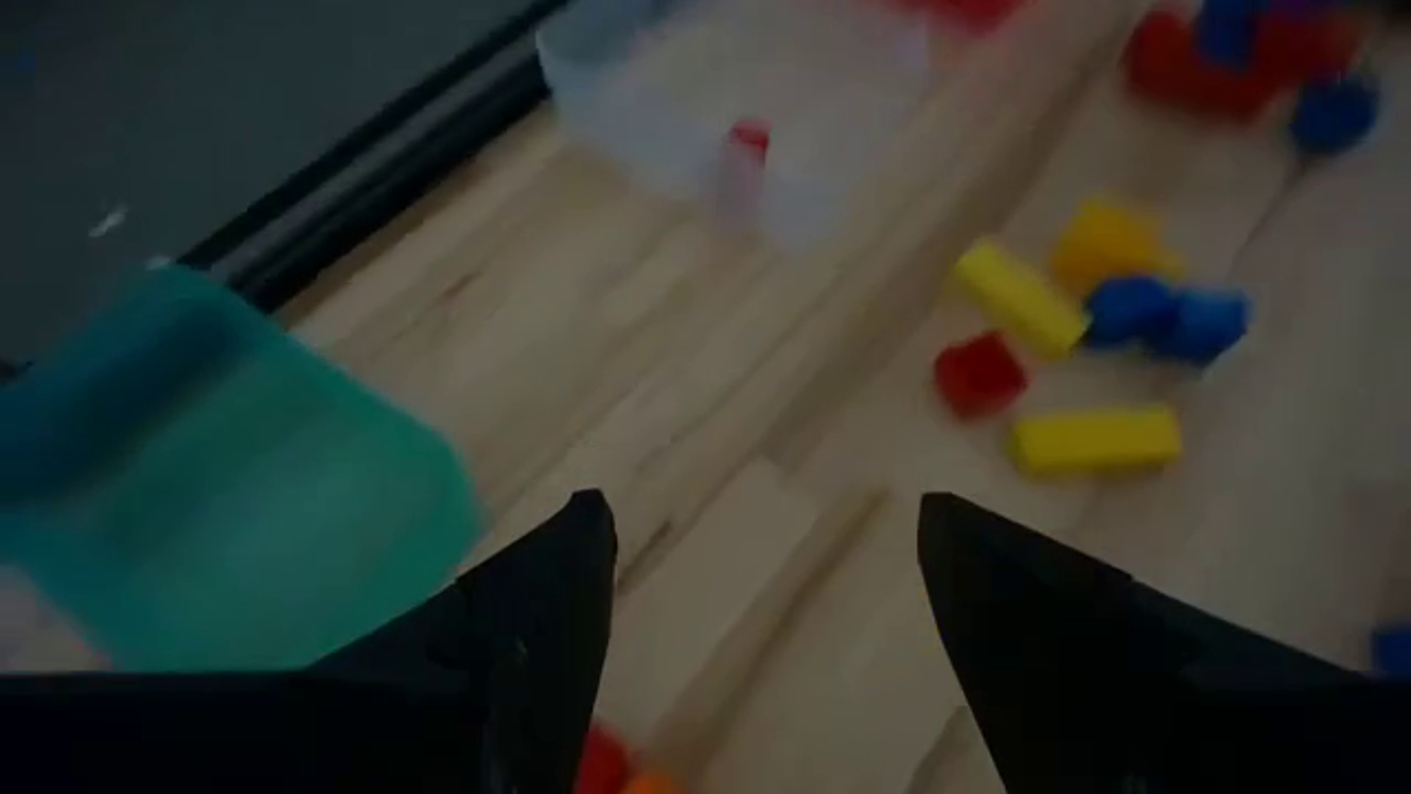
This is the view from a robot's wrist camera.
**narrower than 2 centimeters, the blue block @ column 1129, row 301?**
No

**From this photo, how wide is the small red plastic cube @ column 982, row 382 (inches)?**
About 1.5 inches, judging by the image.

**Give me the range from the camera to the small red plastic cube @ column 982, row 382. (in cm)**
Estimated at 33.6 centimeters.

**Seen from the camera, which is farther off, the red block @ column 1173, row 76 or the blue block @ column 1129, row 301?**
That would be the red block.

